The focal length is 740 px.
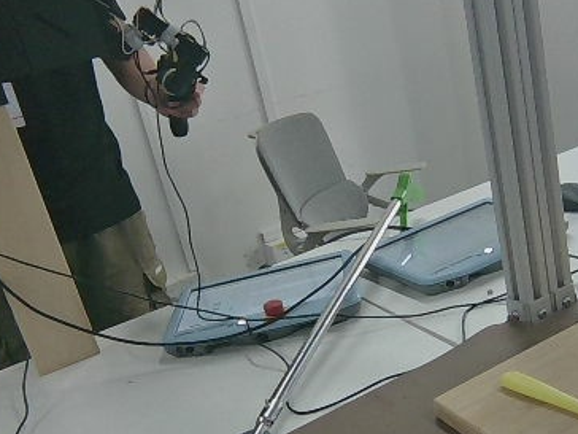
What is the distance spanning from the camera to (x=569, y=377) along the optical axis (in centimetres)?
56.6

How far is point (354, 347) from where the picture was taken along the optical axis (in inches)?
38.12

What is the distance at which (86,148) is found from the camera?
1.51 meters

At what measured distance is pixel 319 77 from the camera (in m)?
2.68

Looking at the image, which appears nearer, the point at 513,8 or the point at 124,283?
the point at 513,8

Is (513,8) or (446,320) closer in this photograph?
(513,8)

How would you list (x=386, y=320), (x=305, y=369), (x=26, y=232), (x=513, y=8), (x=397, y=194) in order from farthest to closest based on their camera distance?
1. (x=397, y=194)
2. (x=26, y=232)
3. (x=386, y=320)
4. (x=305, y=369)
5. (x=513, y=8)

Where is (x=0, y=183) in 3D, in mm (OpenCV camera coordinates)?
(-398, -45, 1073)

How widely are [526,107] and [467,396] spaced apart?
0.805ft

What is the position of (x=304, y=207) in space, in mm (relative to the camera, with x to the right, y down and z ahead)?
(43, -26, 2074)

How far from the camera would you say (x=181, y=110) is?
133.3 cm

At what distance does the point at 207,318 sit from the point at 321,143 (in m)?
1.21

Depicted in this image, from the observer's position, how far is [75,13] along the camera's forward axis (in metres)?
1.08

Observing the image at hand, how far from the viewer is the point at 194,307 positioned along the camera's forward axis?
3.787ft

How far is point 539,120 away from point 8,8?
75.1 cm

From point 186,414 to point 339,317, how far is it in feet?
0.85

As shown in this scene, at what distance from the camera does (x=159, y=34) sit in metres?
1.15

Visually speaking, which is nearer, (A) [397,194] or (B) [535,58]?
(B) [535,58]

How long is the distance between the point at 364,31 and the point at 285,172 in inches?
36.65

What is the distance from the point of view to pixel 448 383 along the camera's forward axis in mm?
630

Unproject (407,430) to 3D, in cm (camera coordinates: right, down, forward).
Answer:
(9.6, 17.3, 58.6)

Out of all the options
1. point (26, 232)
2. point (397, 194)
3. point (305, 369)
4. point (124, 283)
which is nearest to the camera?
point (305, 369)

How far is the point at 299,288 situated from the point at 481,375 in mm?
552
